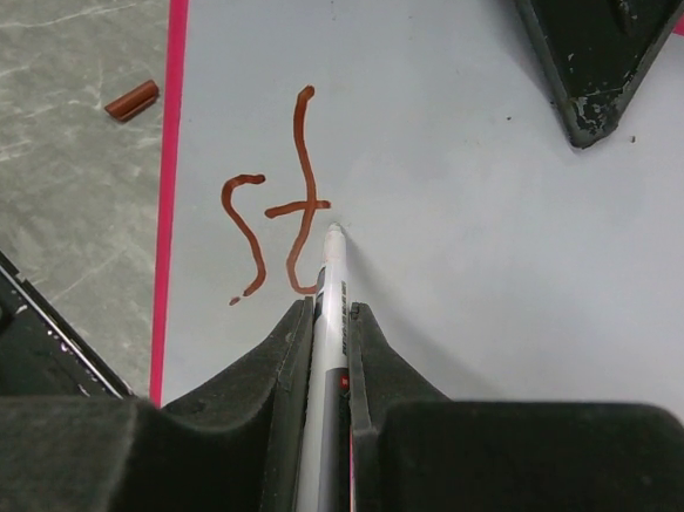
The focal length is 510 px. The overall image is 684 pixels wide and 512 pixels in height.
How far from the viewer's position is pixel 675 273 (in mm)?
184

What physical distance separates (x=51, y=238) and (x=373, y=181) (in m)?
0.276

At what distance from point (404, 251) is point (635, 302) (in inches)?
3.56

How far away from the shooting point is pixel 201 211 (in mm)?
189

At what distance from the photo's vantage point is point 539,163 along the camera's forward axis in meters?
0.171

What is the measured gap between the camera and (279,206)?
0.610 ft

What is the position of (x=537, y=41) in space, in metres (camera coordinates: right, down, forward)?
(0.058, -0.063, 0.148)

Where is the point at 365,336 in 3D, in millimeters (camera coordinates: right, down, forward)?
(5, 18, 115)

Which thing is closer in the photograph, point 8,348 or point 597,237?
point 597,237

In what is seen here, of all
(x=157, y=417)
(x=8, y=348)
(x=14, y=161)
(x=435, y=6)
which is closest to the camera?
(x=157, y=417)

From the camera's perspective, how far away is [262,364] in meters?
0.098

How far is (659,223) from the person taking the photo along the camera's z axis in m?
0.177

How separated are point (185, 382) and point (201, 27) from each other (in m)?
0.146

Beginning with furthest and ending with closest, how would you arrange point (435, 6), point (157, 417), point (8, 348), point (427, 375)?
point (8, 348), point (427, 375), point (435, 6), point (157, 417)

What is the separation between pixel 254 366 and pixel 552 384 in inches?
5.98

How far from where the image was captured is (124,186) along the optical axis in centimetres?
37.1

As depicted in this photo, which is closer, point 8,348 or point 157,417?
point 157,417

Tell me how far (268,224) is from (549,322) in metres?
0.115

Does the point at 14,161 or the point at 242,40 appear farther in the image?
the point at 14,161

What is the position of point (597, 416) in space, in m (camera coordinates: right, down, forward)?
(0.017, 0.011, 0.033)

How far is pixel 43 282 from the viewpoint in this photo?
0.344 m

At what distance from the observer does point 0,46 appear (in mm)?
397

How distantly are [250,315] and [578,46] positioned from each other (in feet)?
0.492
